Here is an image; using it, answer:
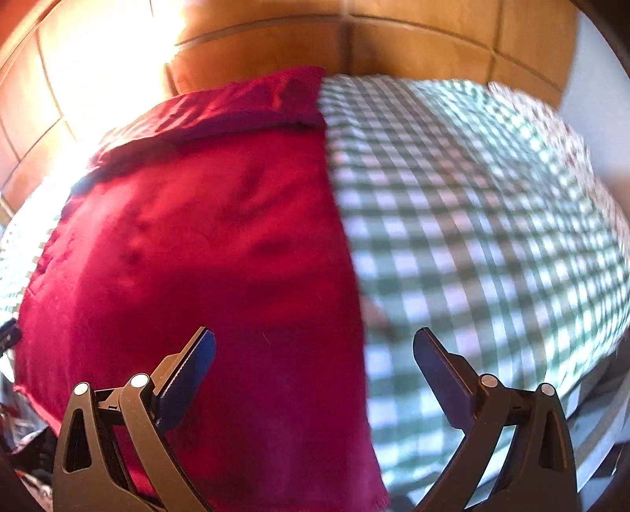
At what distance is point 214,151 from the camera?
21.4 cm

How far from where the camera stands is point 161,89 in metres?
0.37

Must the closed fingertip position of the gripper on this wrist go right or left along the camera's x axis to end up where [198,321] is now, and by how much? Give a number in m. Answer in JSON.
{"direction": "left", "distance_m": 0.067}

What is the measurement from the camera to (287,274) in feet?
0.45

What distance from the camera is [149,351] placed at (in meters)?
0.11

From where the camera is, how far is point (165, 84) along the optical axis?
1.187 ft

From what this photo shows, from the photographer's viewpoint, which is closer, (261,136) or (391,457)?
(391,457)

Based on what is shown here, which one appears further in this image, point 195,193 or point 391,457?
point 195,193

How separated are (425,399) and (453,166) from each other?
0.21 metres

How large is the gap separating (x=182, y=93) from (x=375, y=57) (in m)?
0.43

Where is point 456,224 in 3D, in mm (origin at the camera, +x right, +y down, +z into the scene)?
(105, -30, 161)

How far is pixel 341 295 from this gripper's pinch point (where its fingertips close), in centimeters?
2.4

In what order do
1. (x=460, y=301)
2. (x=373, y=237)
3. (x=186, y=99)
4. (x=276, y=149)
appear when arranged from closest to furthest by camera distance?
(x=460, y=301)
(x=373, y=237)
(x=276, y=149)
(x=186, y=99)

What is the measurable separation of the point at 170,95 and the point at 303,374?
61.8cm

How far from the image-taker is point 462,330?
120mm

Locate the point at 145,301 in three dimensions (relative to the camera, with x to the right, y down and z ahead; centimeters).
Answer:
(-11.0, 2.4, 12.9)

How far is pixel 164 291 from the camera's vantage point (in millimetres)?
133

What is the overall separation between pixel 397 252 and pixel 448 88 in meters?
0.46

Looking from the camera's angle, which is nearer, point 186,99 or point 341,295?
point 341,295

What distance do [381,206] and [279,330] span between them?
113 mm

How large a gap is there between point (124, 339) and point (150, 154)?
0.755ft

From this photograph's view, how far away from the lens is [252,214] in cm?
16.3

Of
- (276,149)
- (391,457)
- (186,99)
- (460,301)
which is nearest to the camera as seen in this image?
(391,457)

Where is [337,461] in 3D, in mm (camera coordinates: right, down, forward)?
(10, 92, 86)

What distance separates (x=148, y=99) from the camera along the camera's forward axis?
14.86 inches

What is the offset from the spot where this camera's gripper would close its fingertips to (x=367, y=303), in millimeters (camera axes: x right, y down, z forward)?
(27, -15, 1)

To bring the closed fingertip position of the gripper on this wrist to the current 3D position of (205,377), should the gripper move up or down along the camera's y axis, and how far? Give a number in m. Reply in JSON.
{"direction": "down", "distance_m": 0.022}
